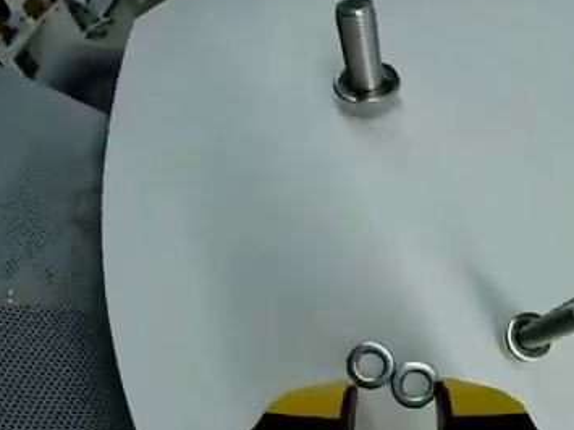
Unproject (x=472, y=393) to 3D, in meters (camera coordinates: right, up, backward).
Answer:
(0.051, -0.053, -0.079)

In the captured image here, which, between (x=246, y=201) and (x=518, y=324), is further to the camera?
(x=246, y=201)

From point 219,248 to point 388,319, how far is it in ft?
0.306

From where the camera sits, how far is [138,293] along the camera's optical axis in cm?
18.4

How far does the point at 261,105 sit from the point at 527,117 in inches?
6.55

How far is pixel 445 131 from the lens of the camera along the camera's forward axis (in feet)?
0.542

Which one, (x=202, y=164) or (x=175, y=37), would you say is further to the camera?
(x=175, y=37)

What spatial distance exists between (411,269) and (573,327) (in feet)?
0.260

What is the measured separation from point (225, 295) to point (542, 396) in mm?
150

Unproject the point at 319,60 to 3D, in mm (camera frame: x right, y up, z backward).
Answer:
(18, 110, -227)

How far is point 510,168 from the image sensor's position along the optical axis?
14.3cm

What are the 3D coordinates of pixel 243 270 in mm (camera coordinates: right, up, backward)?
(-22, -27, -166)

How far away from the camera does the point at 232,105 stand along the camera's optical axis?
0.231 meters

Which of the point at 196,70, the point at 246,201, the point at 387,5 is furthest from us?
the point at 196,70

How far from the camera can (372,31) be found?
0.144 meters

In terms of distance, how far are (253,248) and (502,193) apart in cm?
12.5

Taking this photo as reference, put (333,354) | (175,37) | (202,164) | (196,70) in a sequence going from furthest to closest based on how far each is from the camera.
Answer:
(175,37) > (196,70) > (202,164) > (333,354)

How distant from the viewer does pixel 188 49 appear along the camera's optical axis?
306 mm

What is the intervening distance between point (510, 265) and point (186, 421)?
0.553ft

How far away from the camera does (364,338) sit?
0.132 meters

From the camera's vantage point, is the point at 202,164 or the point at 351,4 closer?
the point at 351,4

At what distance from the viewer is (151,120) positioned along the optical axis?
0.262m

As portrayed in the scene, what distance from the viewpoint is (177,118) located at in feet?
0.814
